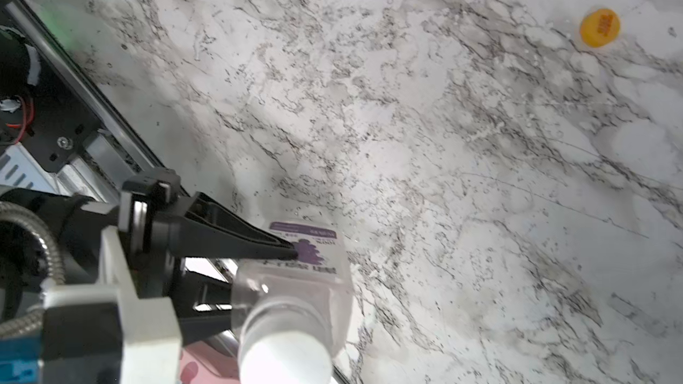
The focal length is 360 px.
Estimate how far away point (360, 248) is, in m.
0.35
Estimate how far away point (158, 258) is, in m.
0.19
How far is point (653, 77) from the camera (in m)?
0.33
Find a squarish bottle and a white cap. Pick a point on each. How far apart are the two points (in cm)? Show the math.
Squarish bottle: pixel (279, 302), depth: about 16.1 cm
White cap: pixel (286, 367), depth: about 14.6 cm
Offset in the image plane: about 2.1 cm
Depth offset = 16.1 - 14.6 = 1.5 cm
Distance = sqrt(offset in the image plane^2 + depth offset^2) = sqrt(2.1^2 + 1.5^2) = 2.6 cm
